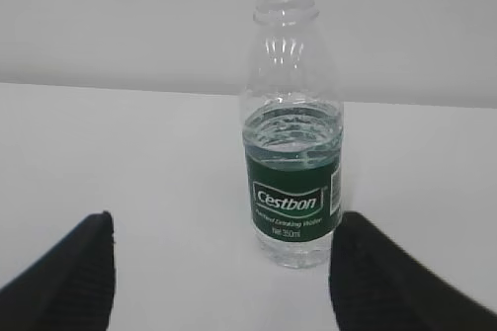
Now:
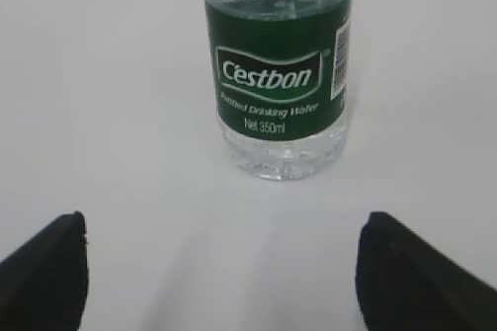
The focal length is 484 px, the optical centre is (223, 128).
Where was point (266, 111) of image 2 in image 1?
[287, 223]
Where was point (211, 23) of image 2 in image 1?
[250, 166]
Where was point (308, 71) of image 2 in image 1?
[314, 199]
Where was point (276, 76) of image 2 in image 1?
[293, 202]
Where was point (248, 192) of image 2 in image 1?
[275, 277]
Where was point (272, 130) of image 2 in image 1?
[291, 235]
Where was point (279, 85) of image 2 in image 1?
[295, 208]
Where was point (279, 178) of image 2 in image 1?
[296, 266]
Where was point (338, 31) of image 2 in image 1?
[332, 174]
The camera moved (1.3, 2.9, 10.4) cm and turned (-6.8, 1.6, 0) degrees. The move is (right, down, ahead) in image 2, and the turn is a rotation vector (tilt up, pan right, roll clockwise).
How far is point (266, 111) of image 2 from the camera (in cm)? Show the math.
In image 1: (287, 223)
Lens distortion: small
Corrected for the turn = (287, 223) rotated by (6.8, -1.6, 0) degrees = (272, 164)
Shift in y = 164 - 111 = 53 px
Pixels from centre = 164 - 128 = 36 px
Depth = (focal length * move down - pixels from centre * move ahead) / shift = (484 * 2.9 - 36 * 10.4) / 53 = (1403.6 - 374.4) / 53 = 1029.2 / 53 = 19.4 cm
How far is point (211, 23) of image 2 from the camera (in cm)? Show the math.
In image 1: (250, 166)
Lens distortion: small
Corrected for the turn = (250, 166) rotated by (6.8, -1.6, 0) degrees = (236, 108)
Shift in y = 108 - 23 = 85 px
Pixels from centre = 108 - 128 = -20 px
Depth = (focal length * move down - pixels from centre * move ahead) / shift = (484 * 2.9 - (-20) * 10.4) / 85 = (1403.6 - (-208)) / 85 = 1611.6 / 85 = 19.0 cm
